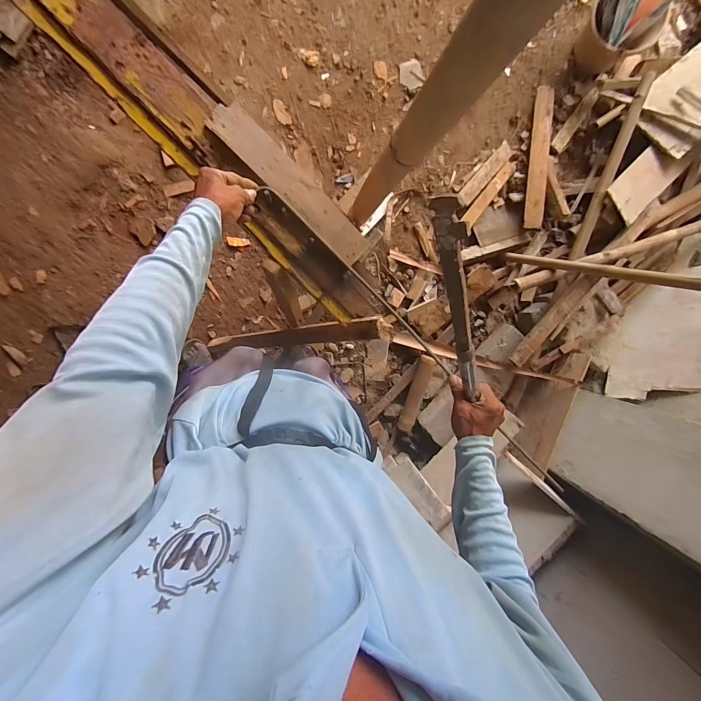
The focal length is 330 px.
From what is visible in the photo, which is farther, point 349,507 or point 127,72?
point 127,72

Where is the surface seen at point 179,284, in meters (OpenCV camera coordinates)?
(-0.199, -0.077, 0.383)

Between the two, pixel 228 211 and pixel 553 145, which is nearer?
pixel 228 211

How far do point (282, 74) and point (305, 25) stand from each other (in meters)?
0.201

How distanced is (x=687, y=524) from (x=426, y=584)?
1.160m

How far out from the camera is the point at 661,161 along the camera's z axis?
133.0 centimetres

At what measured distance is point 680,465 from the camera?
37.42 inches

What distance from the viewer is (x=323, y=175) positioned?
133.9 centimetres

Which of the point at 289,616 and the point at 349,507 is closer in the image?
the point at 289,616

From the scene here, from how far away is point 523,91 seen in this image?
56.18 inches

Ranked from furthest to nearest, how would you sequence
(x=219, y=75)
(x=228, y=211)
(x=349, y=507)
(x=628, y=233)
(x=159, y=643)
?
(x=628, y=233) → (x=219, y=75) → (x=228, y=211) → (x=349, y=507) → (x=159, y=643)

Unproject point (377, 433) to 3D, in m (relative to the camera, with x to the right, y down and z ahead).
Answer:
(0.124, 0.375, 1.491)

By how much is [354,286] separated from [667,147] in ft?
5.124

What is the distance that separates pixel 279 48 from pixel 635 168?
1.451 m

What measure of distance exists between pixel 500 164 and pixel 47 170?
67.36 inches

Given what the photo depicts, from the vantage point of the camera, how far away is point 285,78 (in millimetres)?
1270

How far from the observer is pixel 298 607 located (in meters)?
0.183

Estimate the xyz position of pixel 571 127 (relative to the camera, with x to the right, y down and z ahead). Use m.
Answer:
(0.952, -0.962, 1.421)

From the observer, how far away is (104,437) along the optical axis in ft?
0.797

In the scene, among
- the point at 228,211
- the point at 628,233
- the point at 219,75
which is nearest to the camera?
the point at 228,211

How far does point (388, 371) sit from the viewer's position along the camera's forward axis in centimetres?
147.6

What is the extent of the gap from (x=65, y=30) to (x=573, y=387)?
164.3 centimetres

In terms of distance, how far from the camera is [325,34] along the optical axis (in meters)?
1.266
